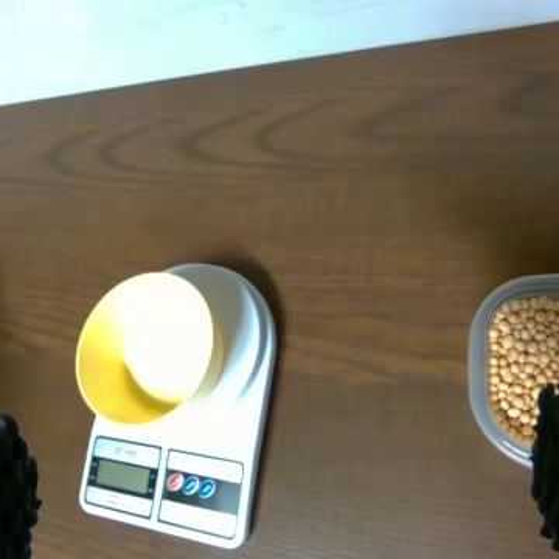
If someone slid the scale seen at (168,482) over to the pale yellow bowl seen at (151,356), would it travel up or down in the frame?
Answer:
Up
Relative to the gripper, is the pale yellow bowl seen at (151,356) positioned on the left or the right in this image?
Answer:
Left
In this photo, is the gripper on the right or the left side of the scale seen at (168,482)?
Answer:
Right
